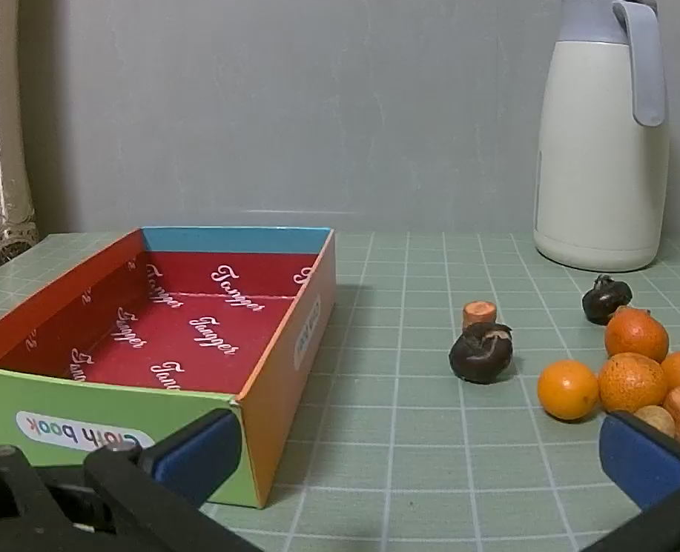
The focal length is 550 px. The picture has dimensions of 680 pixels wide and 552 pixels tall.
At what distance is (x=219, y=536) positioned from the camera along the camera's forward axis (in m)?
0.069

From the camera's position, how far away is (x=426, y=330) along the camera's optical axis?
37.7 centimetres

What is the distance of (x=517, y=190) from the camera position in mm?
602

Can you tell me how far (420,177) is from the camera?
0.618 meters

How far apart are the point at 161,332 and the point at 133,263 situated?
7.4 centimetres

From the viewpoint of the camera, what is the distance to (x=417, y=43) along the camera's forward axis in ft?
1.872

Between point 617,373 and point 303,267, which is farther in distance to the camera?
point 303,267

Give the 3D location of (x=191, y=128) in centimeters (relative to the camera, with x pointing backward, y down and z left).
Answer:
(-64.6, -17.8, 18.5)

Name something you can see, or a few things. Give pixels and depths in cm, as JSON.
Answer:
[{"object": "empty red-lined cardboard box", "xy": [156, 345], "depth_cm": 36.0}]

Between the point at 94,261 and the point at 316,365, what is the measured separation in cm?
17.7

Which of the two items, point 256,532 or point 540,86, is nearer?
point 256,532

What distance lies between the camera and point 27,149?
0.689 metres

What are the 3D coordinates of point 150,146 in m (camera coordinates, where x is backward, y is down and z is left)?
(-0.662, -0.162, 0.243)

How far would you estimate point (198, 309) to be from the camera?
41.8 centimetres

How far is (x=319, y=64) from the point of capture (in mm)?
597

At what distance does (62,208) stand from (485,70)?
58.6 cm

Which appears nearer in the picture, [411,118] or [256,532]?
[256,532]

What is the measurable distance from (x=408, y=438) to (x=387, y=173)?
410mm
